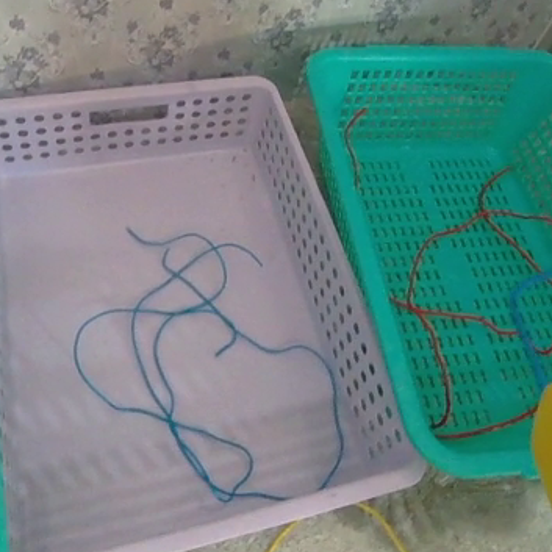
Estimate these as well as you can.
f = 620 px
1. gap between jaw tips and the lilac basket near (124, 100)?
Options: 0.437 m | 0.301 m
0.437 m
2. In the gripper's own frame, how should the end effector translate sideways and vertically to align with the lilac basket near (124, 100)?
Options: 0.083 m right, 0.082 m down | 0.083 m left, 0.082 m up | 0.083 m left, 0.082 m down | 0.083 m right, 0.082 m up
0.083 m left, 0.082 m down
